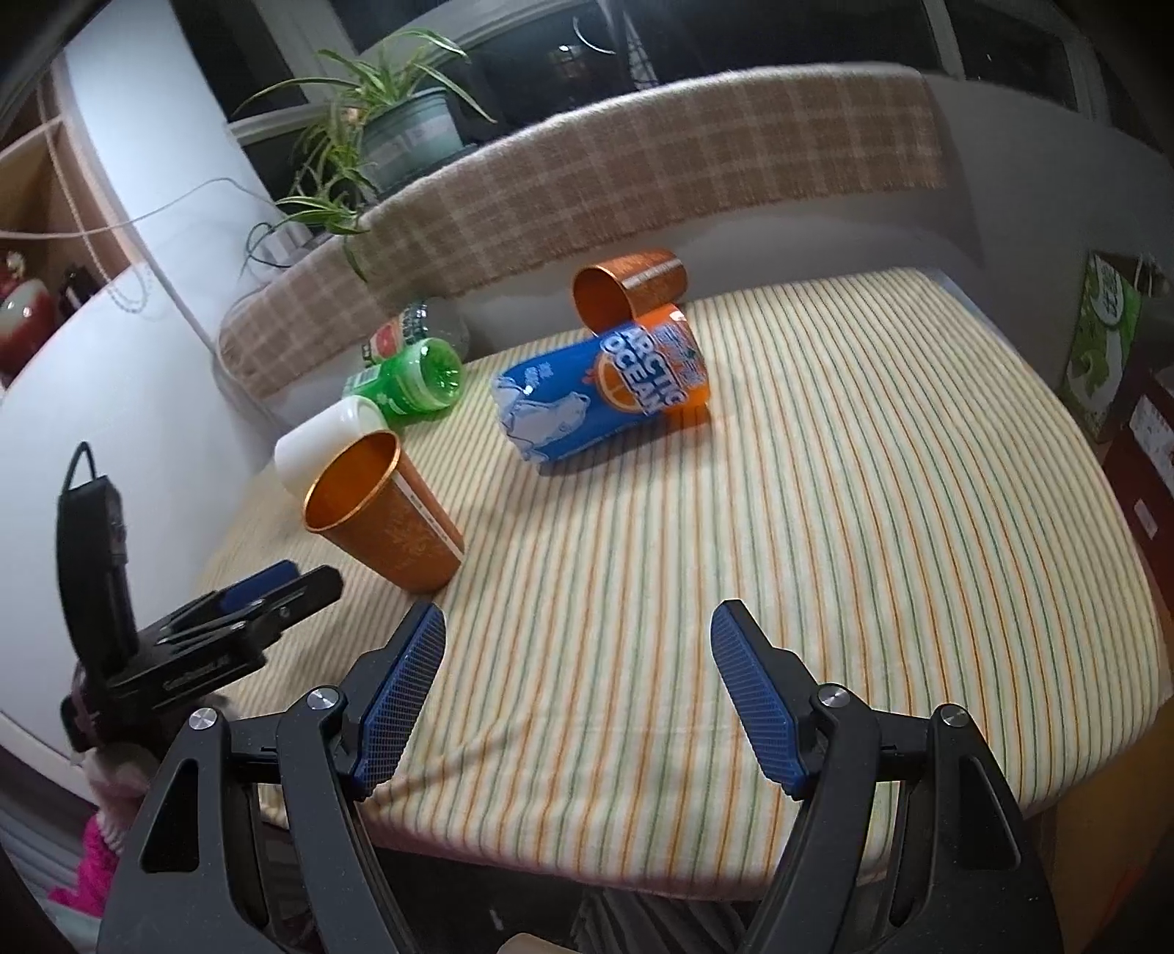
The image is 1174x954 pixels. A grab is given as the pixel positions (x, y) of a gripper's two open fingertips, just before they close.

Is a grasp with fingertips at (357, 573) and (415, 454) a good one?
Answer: Yes

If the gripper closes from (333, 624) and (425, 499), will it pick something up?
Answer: No

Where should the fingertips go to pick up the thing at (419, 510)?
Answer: [[328, 567], [431, 456]]

